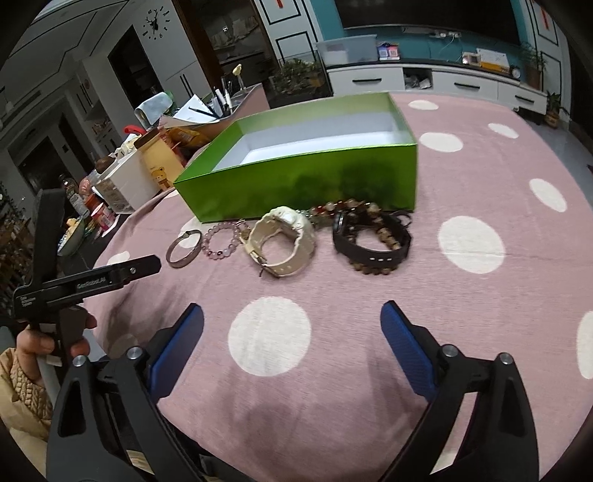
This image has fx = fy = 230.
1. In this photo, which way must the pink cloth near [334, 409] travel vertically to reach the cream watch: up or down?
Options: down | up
up
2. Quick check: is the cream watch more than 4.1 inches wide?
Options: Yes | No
No
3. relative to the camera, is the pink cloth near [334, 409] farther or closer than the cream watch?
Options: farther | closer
closer
